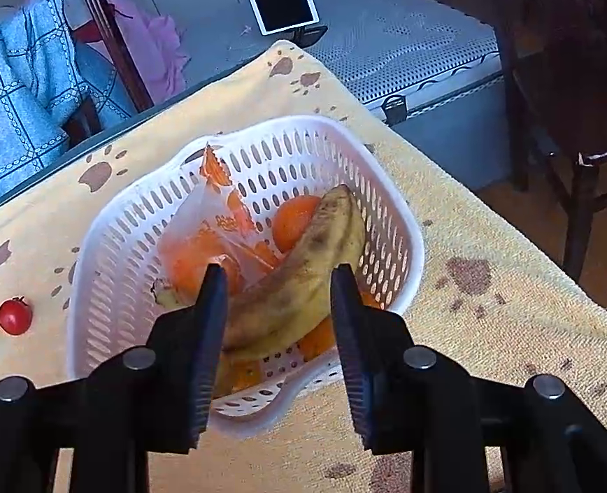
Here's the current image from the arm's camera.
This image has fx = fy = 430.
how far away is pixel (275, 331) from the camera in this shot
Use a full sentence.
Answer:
Pixel (275, 331) appears at a camera distance of 172 mm.
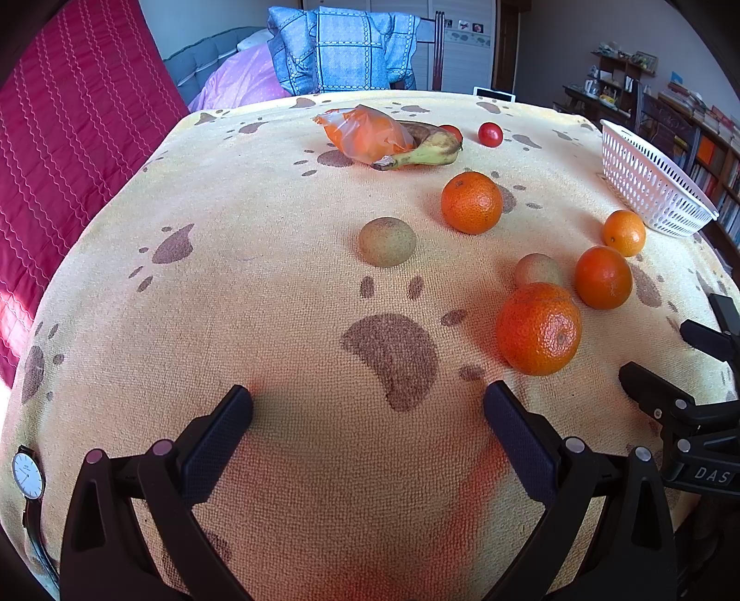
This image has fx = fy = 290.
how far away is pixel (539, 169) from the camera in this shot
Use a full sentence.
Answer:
Pixel (539, 169) appears at a camera distance of 232 mm.
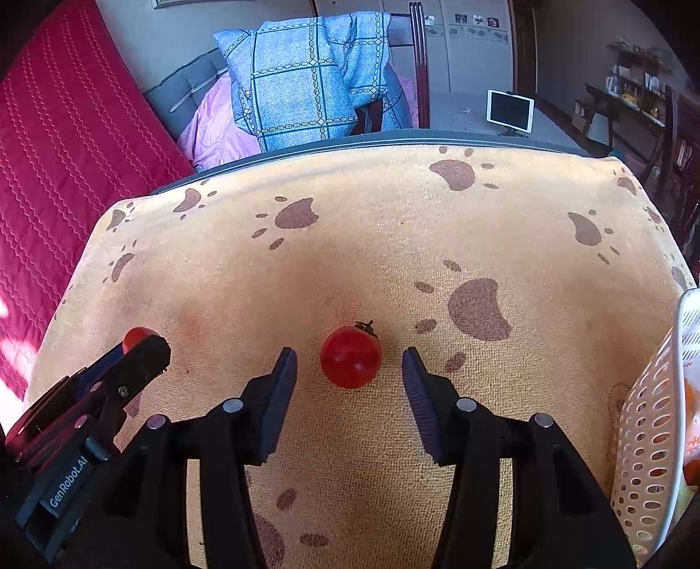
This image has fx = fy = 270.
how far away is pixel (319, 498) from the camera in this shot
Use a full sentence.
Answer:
Pixel (319, 498) appears at a camera distance of 98 mm.
